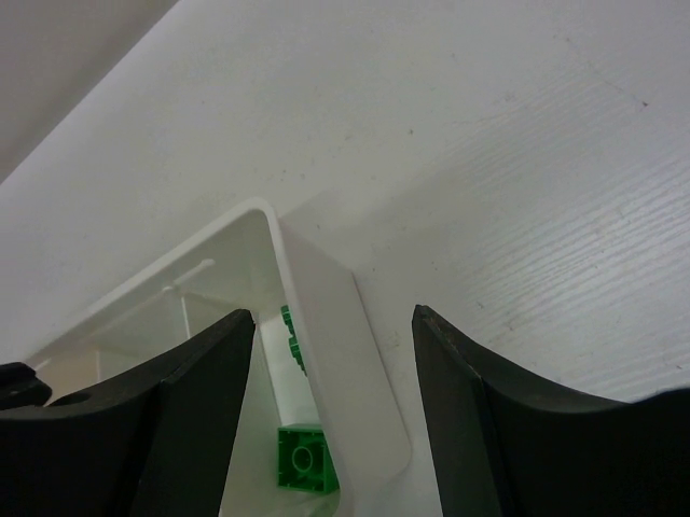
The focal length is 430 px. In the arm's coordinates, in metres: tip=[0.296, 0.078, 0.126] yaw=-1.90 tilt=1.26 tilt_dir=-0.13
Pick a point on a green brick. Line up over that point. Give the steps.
Green brick: pixel (305, 463)
Going straight down, the gripper lands at: (437, 348)
Gap right in the picture ≈ -0.074 m
Gap up in the picture ≈ -0.060 m
Picture right, in the arm's axes = (cos(yaw), sin(yaw)) = (cos(-1.90), sin(-1.90)) = (-0.323, -0.946)
Picture up, in the arm's axes = (-sin(yaw), cos(yaw)) = (0.946, -0.323)
Move = gap right * picture right + gap up * picture up = -0.074 * (-0.323, -0.946) + (-0.060) * (0.946, -0.323) = (-0.033, 0.089) m
New position = tip + move = (0.296, 0.078) + (-0.033, 0.089) = (0.263, 0.167) m
Length of the move = sqrt((-0.033)^2 + 0.089^2) = 0.095 m
Lined up already (within 0.02 m)? 0.095 >= 0.02, so no
